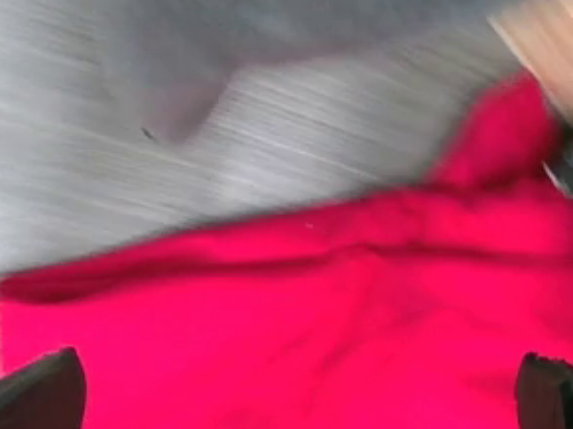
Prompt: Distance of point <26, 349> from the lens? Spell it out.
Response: Twenty-six centimetres

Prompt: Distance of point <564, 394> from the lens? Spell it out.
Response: Twelve centimetres

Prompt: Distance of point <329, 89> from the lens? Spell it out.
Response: Twenty-nine centimetres

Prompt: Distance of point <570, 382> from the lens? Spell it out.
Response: Twelve centimetres

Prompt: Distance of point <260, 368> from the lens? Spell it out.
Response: Twenty-nine centimetres

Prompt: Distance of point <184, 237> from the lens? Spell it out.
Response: Twenty-eight centimetres

